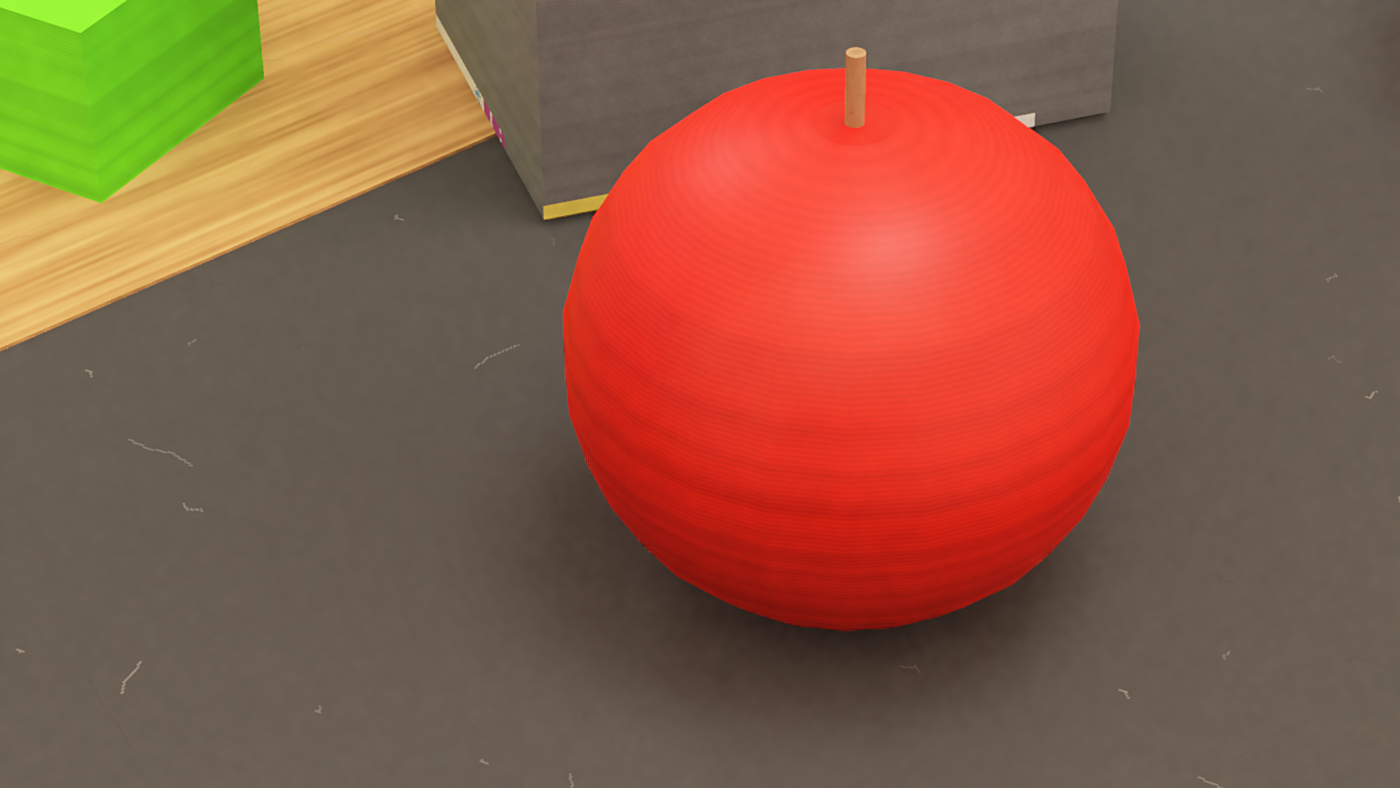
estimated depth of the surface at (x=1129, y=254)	561 millimetres
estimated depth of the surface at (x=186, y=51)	581 millimetres
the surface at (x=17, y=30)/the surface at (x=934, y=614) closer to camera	The surface at (x=934, y=614)
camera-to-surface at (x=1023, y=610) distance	493 millimetres
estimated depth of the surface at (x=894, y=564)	457 millimetres
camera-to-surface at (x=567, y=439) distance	524 millimetres
